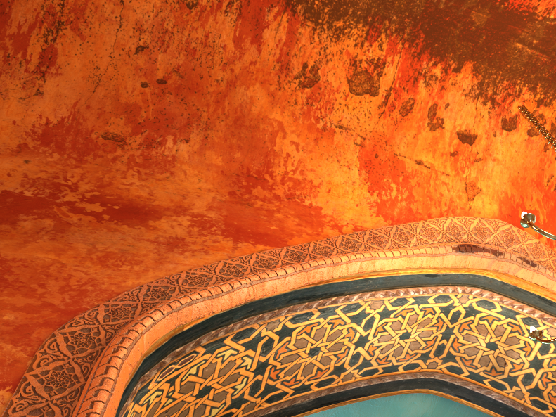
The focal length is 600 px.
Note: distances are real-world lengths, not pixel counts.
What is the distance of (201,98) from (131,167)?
23.9 inches

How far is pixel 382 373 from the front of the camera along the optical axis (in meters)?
3.96

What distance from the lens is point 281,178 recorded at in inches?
148

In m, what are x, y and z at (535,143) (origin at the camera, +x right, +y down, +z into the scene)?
(1.82, -0.50, 4.11)

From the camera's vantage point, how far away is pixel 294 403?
12.1 feet

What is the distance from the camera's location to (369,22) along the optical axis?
3.90 meters

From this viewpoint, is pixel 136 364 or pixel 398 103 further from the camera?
pixel 398 103

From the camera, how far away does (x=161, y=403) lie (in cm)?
287

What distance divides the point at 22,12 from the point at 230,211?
1.54 m

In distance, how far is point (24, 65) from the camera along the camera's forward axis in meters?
3.80

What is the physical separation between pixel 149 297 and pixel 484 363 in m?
2.43

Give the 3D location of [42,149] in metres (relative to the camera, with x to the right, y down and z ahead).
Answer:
(-1.16, -0.28, 3.59)

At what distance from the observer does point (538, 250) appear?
376 cm

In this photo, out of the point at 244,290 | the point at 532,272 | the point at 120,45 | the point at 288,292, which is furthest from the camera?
the point at 120,45

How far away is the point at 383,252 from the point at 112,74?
72.2 inches

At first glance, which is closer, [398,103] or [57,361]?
[57,361]

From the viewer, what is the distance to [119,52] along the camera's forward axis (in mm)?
3902

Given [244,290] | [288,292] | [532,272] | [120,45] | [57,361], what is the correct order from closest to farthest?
[57,361]
[244,290]
[288,292]
[532,272]
[120,45]

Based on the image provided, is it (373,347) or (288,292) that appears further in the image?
(373,347)

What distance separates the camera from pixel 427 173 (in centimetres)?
398

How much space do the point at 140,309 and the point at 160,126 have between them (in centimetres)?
143

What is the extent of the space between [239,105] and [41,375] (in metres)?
2.10

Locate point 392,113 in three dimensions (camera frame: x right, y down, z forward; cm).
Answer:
(74, -64, 403)
